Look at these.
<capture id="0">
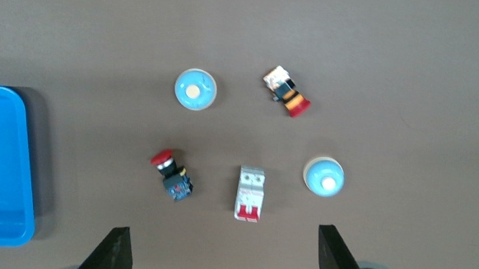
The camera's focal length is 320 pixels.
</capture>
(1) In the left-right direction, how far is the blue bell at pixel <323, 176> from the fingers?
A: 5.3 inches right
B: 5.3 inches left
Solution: A
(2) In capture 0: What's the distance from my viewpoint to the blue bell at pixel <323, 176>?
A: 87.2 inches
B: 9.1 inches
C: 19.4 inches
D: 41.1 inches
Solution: C
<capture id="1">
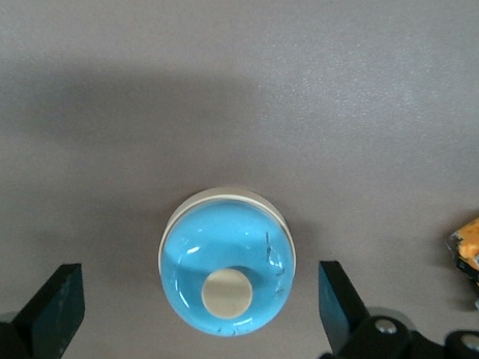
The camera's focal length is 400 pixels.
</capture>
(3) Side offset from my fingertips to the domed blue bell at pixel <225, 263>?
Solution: 0.4 inches right.
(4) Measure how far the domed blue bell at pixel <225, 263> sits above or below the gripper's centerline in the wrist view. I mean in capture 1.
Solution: 0.2 inches up.
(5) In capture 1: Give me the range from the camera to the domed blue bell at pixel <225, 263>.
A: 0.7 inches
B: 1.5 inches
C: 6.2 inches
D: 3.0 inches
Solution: C
